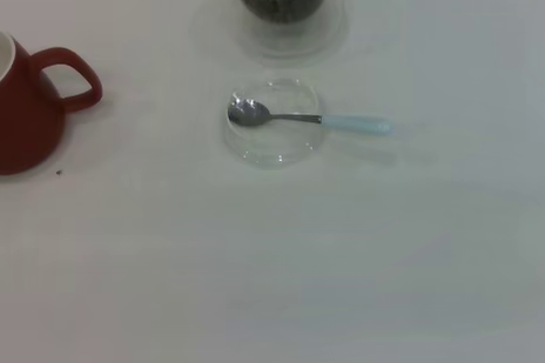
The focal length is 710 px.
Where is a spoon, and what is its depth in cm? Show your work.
Pixel: (249, 113)
Edges: (228, 109), (389, 134)
Span in the image = sqrt((389 - 228)^2 + (134 - 109)^2) = 163 px
True span: about 13.2 cm
Depth = focal length * true span / span in the image = 710 * 13.2 / 163 = 57.5 cm
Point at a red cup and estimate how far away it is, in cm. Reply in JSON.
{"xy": [32, 107], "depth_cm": 53.0}
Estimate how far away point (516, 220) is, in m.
0.530
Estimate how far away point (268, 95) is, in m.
0.598
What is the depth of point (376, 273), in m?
0.511
